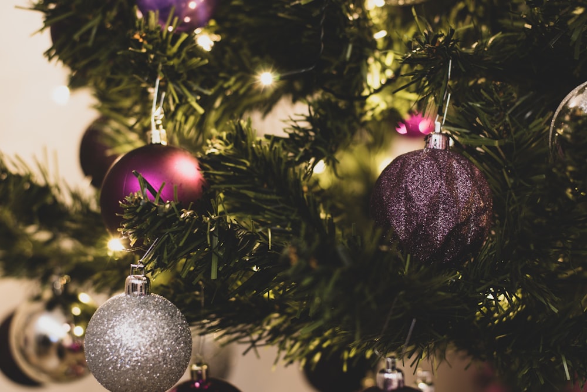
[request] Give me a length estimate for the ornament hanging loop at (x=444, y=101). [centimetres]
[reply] 4.1 centimetres
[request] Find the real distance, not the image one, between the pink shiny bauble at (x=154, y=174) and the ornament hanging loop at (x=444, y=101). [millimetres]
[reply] 163 millimetres
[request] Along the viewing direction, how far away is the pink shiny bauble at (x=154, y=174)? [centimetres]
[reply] 41.4 centimetres
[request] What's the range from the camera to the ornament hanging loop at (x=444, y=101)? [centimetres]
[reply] 41.7 centimetres
